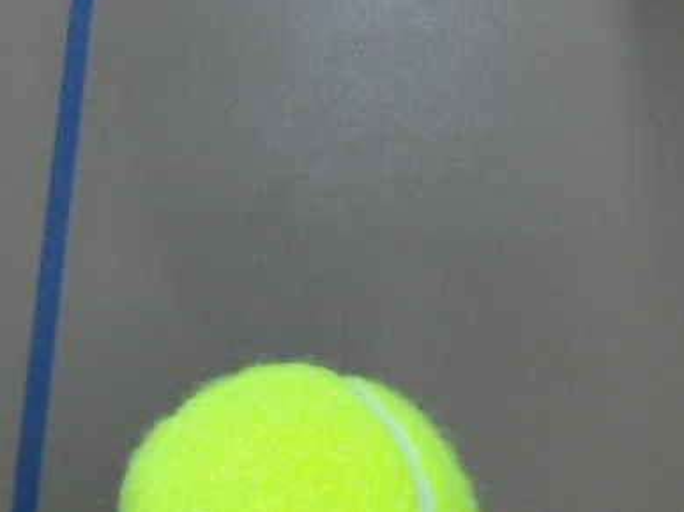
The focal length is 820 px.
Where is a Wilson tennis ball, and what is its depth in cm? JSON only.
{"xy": [297, 463], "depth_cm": 13.1}
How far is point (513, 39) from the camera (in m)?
0.342
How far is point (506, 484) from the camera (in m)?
0.295
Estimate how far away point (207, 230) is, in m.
0.331
